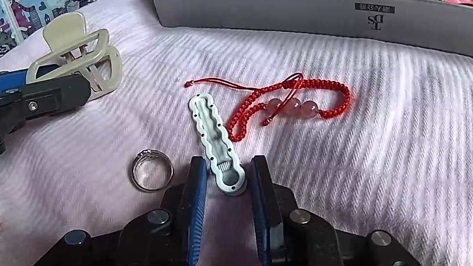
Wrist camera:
**i need the depth for the lilac bedspread @ [420, 152]
Roughly is fine.**
Approx. 0.08 metres

**What's the z-distance of the grey box @ [354, 27] from the camera? Roughly is fine.**
Approx. 0.14 metres

**Find the white wavy hair clip. Give the pixel, then the depth in meters.**
[217, 147], 0.12 metres

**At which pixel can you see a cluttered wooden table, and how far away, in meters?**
There isn't a cluttered wooden table in this view.

